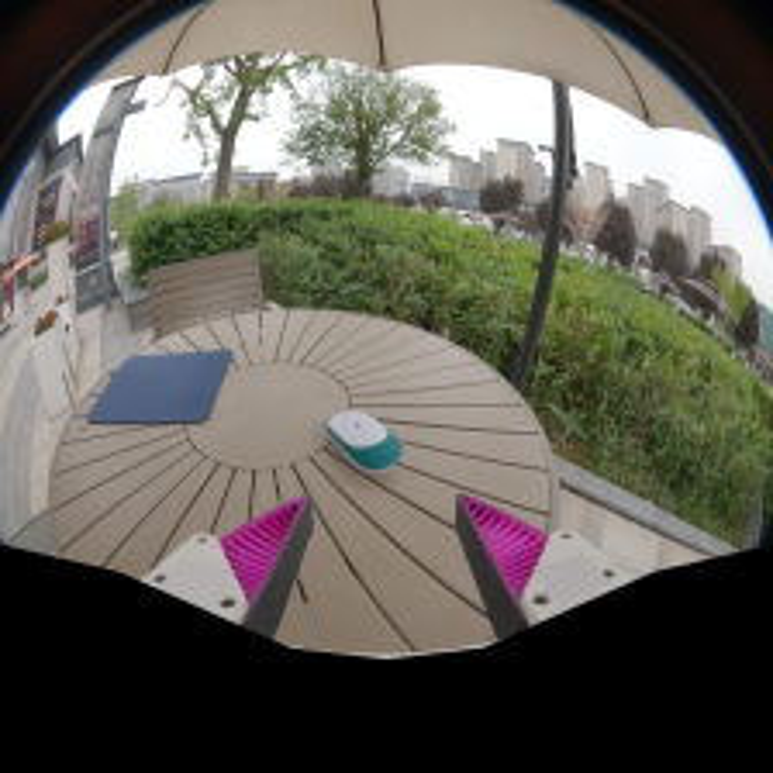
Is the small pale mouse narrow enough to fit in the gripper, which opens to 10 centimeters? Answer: Yes.
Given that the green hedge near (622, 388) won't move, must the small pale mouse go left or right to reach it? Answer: Right.
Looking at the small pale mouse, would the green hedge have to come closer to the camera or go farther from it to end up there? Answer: Closer.
